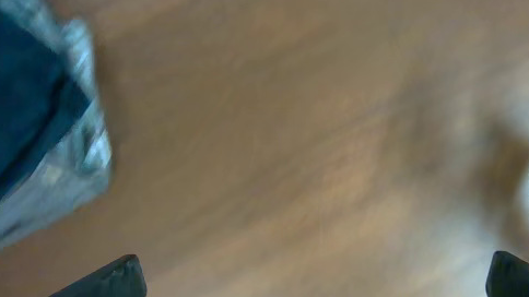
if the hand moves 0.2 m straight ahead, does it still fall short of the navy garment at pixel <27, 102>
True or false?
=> True.
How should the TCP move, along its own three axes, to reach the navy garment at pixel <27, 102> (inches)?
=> left: 11.7 / down: 1.7 / forward: 10.6
